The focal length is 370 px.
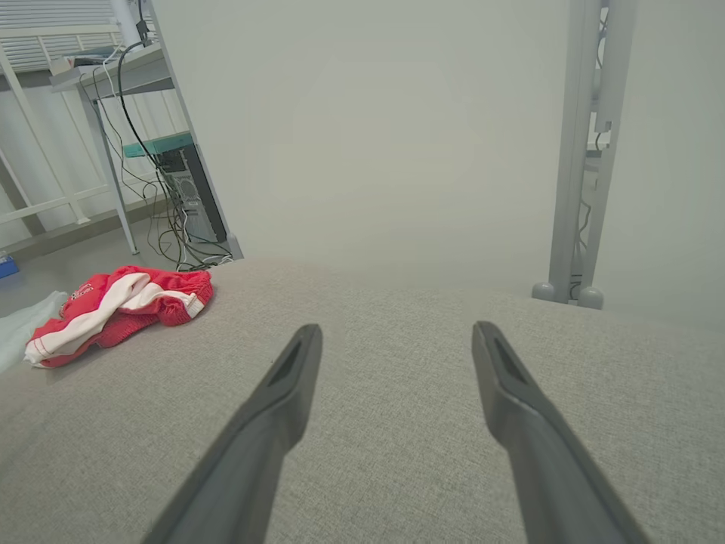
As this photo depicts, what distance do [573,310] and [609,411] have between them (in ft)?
0.47

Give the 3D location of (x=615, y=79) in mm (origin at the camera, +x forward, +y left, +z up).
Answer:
(477, -334, 256)

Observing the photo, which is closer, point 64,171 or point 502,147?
point 502,147

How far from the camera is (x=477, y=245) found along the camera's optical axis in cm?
68.9

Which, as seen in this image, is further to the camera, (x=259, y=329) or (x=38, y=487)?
(x=259, y=329)

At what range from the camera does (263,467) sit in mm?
67

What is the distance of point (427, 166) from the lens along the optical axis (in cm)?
69.1

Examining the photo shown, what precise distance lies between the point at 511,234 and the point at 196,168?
4.149ft

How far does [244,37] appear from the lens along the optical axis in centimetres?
82.2

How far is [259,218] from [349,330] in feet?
2.56

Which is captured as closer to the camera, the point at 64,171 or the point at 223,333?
the point at 223,333

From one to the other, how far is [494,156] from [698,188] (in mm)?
286

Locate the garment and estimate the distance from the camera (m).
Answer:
[118,310], 0.436 m

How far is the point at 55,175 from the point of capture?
1870mm

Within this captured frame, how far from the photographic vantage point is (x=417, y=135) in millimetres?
679

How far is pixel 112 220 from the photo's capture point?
6.823 ft

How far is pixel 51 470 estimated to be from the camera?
0.28m

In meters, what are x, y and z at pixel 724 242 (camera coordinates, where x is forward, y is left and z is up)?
(0.454, -0.488, 0.041)
